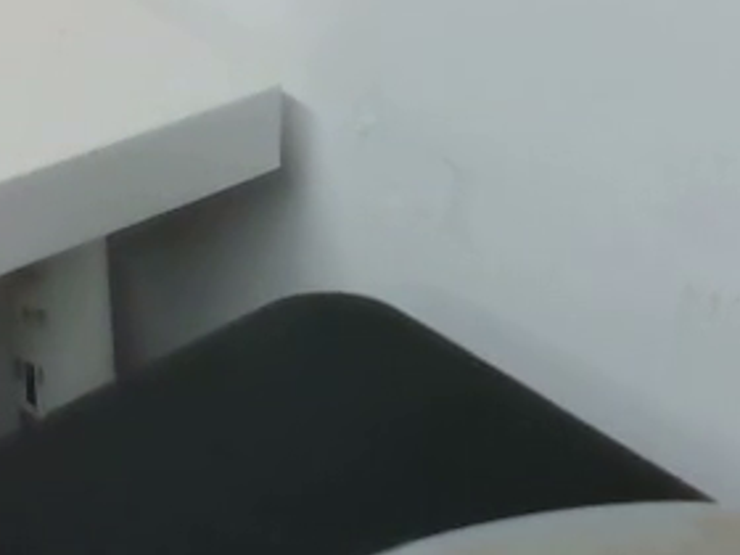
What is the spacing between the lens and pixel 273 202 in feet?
1.98

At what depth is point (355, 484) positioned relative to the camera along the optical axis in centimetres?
43.8

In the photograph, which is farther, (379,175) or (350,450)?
(379,175)

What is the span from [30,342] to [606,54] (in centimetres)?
32.2

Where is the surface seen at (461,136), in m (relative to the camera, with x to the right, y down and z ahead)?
(0.029, -0.045, 0.511)

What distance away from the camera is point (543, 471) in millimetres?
448

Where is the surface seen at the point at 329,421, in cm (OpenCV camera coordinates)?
(-1.2, 4.2, 46.2)

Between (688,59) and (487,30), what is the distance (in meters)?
0.07

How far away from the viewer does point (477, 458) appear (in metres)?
0.45

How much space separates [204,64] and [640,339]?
0.713 ft

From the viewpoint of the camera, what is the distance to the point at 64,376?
69.0 centimetres

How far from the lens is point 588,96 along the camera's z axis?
46.4 centimetres

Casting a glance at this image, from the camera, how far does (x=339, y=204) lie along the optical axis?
57.0cm

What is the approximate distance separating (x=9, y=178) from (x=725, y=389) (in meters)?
0.25

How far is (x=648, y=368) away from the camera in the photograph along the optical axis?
1.572 feet

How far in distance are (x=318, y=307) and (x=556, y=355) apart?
77 mm

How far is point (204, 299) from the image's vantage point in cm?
66.1

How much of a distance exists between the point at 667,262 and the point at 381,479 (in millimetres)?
103

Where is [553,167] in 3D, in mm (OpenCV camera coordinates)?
(55, -33, 484)
